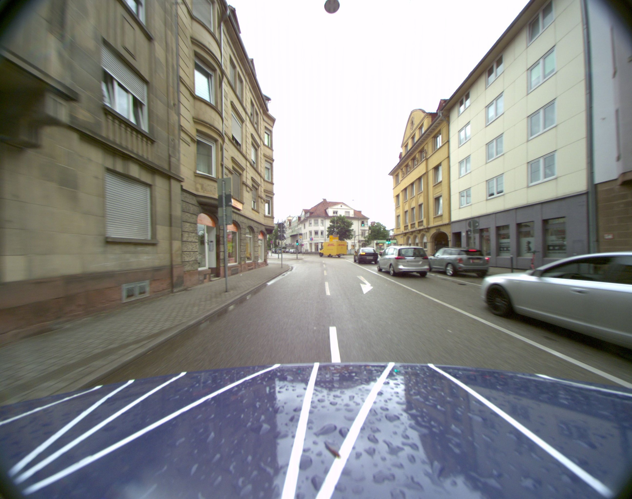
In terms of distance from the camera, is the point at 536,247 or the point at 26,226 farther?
the point at 536,247

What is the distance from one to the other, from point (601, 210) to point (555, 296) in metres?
10.1

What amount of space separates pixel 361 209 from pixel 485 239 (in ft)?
209

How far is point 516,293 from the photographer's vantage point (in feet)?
14.1

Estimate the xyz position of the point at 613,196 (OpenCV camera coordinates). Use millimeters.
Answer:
(11829, -2194, 8865)

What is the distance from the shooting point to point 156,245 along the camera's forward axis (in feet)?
23.3

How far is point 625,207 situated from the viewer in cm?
853

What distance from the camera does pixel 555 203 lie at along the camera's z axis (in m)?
11.0

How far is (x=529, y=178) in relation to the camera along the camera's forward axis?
12421 mm

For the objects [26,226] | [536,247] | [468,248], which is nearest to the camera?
[26,226]

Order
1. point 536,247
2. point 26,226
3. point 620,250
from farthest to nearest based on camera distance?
point 536,247 > point 620,250 > point 26,226

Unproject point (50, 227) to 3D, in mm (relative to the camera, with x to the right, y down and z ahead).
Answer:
(-4997, -456, 4152)

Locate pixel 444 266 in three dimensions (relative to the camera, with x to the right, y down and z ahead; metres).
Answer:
(7.18, 0.84, 12.55)

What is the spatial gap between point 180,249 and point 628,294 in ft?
34.4

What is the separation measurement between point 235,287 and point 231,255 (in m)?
5.12

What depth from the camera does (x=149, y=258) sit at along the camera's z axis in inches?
268

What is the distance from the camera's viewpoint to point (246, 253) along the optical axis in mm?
17195

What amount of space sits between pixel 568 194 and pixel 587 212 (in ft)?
4.14

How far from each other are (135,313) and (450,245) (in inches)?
886

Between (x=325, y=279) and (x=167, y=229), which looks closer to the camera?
(x=167, y=229)

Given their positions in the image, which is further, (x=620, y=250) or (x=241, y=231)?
(x=241, y=231)

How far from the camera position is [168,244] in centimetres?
759

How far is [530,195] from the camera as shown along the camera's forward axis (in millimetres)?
12355
